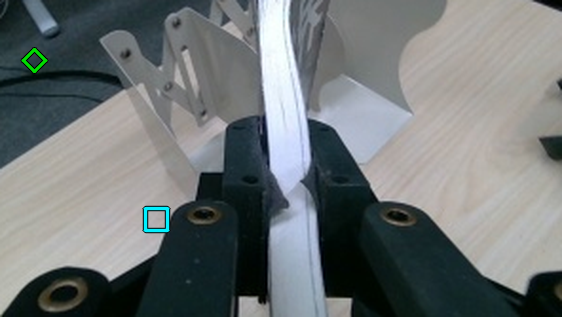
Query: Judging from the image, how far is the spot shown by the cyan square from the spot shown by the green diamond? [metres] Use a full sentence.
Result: From the spot shown by the cyan square to the spot shown by the green diamond it is 1.45 m.
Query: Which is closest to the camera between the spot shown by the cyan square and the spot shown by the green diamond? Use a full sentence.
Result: From the camera's viewpoint, the closer of the spot shown by the cyan square and the spot shown by the green diamond is the spot shown by the cyan square.
